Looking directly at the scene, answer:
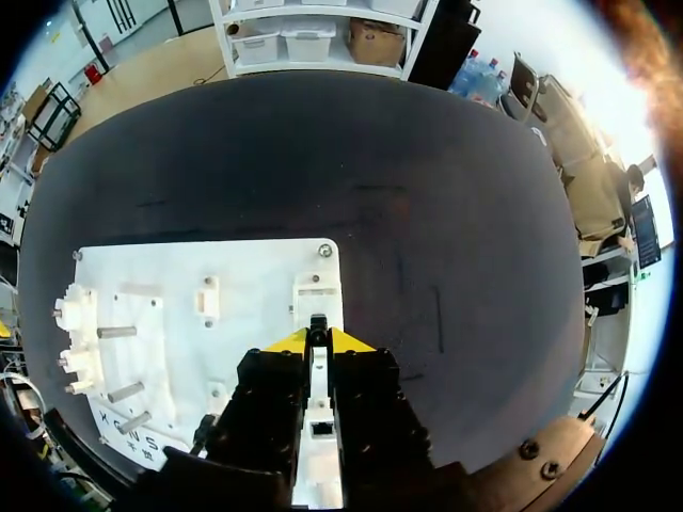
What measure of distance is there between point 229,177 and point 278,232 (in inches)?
2.65

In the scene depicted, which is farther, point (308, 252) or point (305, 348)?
point (308, 252)

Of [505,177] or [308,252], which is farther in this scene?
[505,177]

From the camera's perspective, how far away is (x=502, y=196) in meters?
0.196

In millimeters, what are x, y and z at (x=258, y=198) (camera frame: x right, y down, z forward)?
(-55, -40, 170)

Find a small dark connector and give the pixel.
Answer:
(316,320)

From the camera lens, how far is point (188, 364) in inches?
5.15

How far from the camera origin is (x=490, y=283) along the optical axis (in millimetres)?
170

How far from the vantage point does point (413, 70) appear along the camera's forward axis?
1.071 meters

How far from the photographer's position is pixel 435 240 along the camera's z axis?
0.174 meters

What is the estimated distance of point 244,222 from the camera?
0.164 m

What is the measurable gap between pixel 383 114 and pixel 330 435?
0.289 metres

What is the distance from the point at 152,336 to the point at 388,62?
155.2cm

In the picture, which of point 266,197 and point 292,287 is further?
point 266,197

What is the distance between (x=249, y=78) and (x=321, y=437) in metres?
0.366

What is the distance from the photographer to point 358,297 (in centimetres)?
15.8

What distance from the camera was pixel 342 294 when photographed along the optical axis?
0.158m

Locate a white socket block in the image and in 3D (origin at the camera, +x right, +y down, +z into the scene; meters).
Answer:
[316, 293], at (-0.007, 0.026, 0.132)

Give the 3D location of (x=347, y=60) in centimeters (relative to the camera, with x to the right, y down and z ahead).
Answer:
(11.1, -113.0, 99.2)
